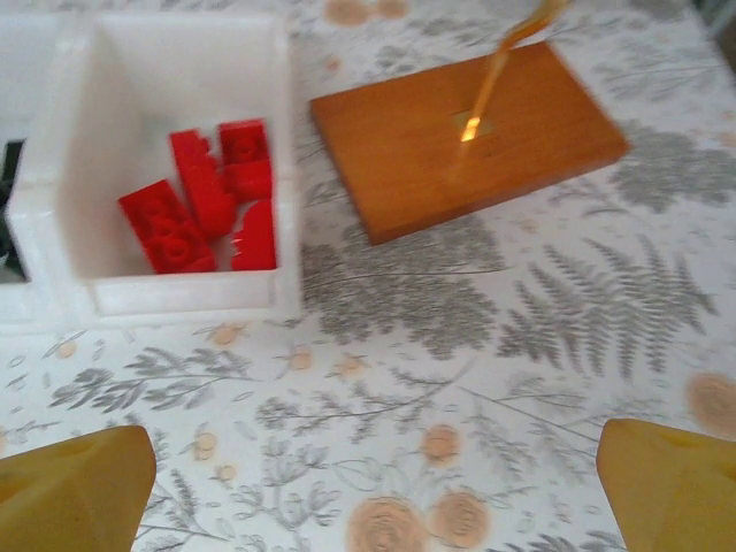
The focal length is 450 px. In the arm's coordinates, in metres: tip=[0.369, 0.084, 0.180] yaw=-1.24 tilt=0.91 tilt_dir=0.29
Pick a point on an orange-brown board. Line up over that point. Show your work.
Orange-brown board: at (460, 138)
Where the gripper would land: (356, 481)
Error right in the picture: about 0.073 m
Error up in the picture: about 0.222 m
Picture right, in the arm's axes = (cos(yaw), sin(yaw)) = (cos(-1.24), sin(-1.24)) = (0.325, -0.946)
Picture up, in the arm's axes = (-sin(yaw), cos(yaw)) = (0.946, 0.325)
Move = error right * picture right + error up * picture up = 0.073 * (0.325, -0.946) + 0.222 * (0.946, 0.325) = (0.234, 0.003) m
Target = tip + move = (0.369, 0.084) + (0.234, 0.003) = (0.603, 0.087) m
Length of the move = sqrt(0.234^2 + 0.003^2) = 0.234 m
Lined up already (within 0.02 m)? 0.234 >= 0.02, so no
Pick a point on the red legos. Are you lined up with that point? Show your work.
Red legos: at (207, 201)
Where the gripper would land: (356, 481)
Error right in the picture: about -0.092 m
Error up in the picture: about 0.154 m
Picture right, in the arm's axes = (cos(yaw), sin(yaw)) = (cos(-1.24), sin(-1.24)) = (0.325, -0.946)
Picture up, in the arm's axes = (-sin(yaw), cos(yaw)) = (0.946, 0.325)
Move = error right * picture right + error up * picture up = -0.092 * (0.325, -0.946) + 0.154 * (0.946, 0.325) = (0.116, 0.137) m
Target = tip + move = (0.369, 0.084) + (0.116, 0.137) = (0.485, 0.221) m
Length of the move = sqrt(0.116^2 + 0.137^2) = 0.180 m
Lined up (within 0.02 m)? 0.180 >= 0.02, so no
